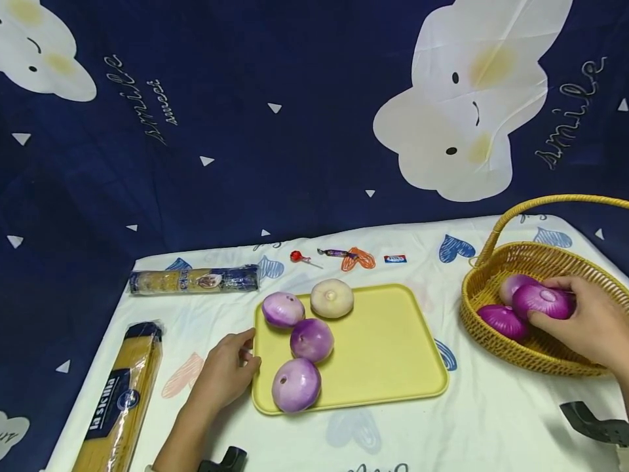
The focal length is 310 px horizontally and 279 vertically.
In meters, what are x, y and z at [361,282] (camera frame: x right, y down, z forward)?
(0.093, 0.103, 0.621)

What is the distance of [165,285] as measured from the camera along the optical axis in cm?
61.7

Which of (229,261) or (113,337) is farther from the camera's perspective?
(229,261)

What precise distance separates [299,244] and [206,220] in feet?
0.717

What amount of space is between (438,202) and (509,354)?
36.0cm

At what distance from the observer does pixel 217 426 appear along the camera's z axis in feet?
1.480

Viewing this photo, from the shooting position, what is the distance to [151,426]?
1.497 ft

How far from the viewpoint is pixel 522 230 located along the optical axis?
0.706 metres

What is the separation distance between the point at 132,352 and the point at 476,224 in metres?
0.760

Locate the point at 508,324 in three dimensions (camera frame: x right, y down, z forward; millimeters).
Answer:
(297, 150, 481)

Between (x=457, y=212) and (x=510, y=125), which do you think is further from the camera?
(x=457, y=212)

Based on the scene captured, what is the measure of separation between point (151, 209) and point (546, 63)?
2.442ft

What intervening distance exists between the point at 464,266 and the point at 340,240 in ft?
0.879

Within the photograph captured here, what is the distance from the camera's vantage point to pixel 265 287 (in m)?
0.626

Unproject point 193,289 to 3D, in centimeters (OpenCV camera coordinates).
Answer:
(-24.6, 12.2, 61.4)

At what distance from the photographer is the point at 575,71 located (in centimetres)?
49.0

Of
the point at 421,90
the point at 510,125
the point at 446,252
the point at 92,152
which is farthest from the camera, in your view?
the point at 446,252

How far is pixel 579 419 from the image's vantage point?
368 millimetres

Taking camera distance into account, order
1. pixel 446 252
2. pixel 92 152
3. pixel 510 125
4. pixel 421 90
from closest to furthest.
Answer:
pixel 421 90, pixel 92 152, pixel 510 125, pixel 446 252

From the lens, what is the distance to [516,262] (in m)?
0.610

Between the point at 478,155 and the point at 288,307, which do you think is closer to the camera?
the point at 288,307

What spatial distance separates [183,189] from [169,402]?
0.413m

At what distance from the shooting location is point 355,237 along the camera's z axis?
730 mm
